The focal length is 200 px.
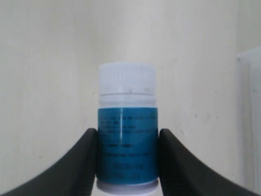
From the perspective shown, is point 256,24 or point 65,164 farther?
point 256,24

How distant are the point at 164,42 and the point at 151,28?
0.020m

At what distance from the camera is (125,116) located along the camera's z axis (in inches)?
3.97

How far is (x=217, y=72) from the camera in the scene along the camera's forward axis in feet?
0.848

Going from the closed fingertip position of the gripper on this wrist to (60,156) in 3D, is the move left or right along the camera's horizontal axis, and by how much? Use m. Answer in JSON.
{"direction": "left", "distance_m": 0.051}

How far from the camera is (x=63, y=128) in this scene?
0.154 m

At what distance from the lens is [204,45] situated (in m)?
0.254

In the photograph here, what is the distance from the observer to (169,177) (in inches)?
3.48

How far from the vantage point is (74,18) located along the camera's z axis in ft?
0.564

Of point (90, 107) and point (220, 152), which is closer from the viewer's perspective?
point (90, 107)

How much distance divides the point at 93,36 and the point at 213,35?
168mm

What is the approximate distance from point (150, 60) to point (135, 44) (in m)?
0.023

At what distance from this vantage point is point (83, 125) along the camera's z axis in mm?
163

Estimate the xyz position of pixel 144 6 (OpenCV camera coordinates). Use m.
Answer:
(0.015, -0.087, 0.214)

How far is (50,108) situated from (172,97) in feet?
0.405

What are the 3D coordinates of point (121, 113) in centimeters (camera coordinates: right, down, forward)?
(-0.4, 1.2, 10.1)

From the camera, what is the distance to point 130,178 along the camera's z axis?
0.096 meters

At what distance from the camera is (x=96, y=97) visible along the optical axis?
0.172 metres

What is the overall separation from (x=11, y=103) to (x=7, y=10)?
67 millimetres

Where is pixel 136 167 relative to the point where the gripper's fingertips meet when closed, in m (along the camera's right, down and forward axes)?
(0.004, 0.006, -0.023)

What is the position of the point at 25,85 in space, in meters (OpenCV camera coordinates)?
(-0.075, -0.002, 0.146)

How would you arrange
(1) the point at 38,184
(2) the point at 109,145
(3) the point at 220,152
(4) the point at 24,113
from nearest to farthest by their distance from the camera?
(1) the point at 38,184 < (2) the point at 109,145 < (4) the point at 24,113 < (3) the point at 220,152

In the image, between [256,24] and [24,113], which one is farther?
[256,24]

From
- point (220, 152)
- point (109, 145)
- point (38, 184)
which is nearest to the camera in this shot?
point (38, 184)

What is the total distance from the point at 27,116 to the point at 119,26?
4.46 inches

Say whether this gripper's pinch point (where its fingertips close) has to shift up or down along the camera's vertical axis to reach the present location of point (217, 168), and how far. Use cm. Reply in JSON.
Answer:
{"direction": "down", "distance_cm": 5.9}

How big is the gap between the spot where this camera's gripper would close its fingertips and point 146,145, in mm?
21
